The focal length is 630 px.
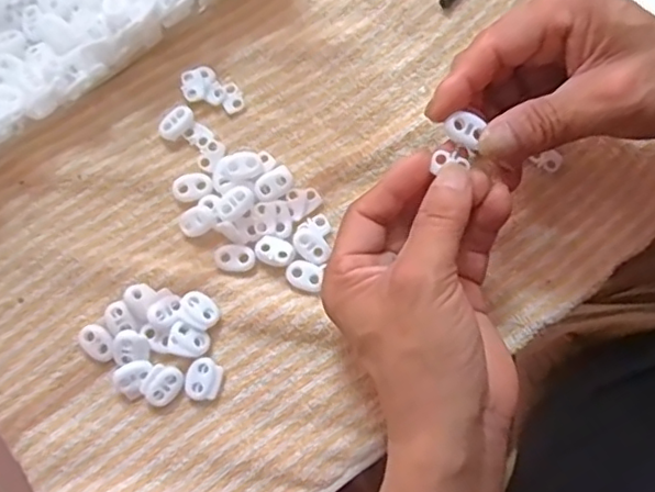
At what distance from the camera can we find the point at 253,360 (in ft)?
1.129

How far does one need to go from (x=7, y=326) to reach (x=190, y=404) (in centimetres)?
11.2

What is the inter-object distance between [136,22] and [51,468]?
0.242 m

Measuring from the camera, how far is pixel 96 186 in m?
0.364

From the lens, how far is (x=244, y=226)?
351 mm

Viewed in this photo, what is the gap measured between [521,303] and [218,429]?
17.7cm

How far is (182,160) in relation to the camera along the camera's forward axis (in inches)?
14.40

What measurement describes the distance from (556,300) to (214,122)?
0.713 feet

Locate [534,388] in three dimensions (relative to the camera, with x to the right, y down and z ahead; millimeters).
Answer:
(131, 90, 402)

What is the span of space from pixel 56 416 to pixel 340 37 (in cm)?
26.8

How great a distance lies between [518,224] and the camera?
0.354 m

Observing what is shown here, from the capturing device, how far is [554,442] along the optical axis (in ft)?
1.213

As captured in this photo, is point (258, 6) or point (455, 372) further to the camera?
point (258, 6)

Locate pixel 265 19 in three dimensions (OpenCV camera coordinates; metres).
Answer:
(-0.038, -0.138, 0.386)

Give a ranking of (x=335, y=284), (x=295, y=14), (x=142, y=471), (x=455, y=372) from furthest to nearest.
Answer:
(x=295, y=14), (x=142, y=471), (x=335, y=284), (x=455, y=372)

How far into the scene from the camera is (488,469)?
0.271 m

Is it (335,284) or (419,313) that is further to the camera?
(335,284)

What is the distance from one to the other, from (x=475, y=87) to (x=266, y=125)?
13.0 cm

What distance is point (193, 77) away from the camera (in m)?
0.369

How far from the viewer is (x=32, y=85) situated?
35.0 cm

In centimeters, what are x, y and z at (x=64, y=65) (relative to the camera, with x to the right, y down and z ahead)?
(-14.7, -10.1, 35.4)

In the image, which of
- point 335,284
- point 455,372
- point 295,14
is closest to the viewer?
point 455,372

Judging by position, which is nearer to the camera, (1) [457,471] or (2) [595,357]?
(1) [457,471]
